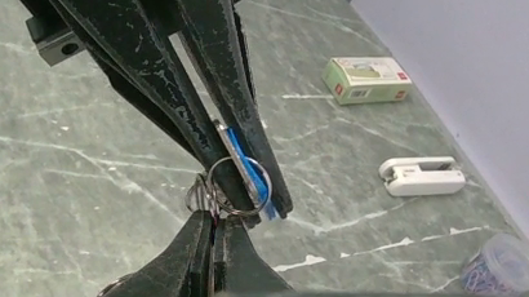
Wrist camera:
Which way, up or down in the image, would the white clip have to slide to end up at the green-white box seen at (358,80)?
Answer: up
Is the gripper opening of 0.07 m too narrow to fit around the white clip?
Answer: nope
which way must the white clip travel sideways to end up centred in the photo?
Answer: left
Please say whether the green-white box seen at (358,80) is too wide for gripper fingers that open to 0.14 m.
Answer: nope
